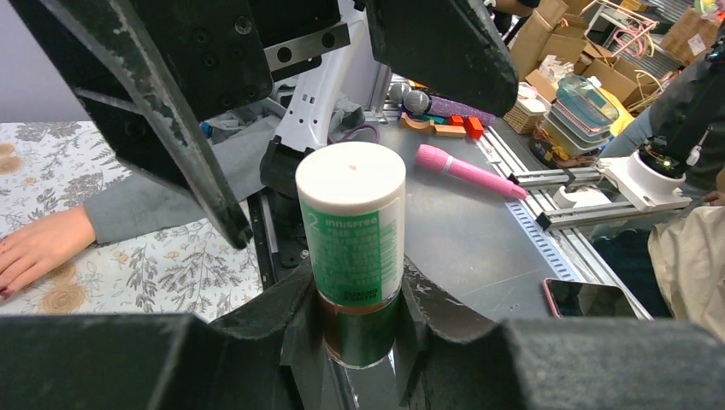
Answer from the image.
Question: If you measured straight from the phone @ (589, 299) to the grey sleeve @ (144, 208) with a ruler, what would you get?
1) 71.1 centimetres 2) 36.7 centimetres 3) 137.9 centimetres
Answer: 1

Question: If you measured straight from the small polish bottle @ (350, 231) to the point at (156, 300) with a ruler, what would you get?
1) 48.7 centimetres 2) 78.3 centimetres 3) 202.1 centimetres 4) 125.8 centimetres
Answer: 1

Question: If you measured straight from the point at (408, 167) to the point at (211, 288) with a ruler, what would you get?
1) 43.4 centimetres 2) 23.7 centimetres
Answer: 1

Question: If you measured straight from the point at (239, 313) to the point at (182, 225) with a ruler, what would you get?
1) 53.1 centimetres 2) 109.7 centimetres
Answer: 1

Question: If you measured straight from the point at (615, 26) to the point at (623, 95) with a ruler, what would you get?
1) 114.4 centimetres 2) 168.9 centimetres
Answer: 1

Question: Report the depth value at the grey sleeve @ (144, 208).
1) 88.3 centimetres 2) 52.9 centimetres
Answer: 2

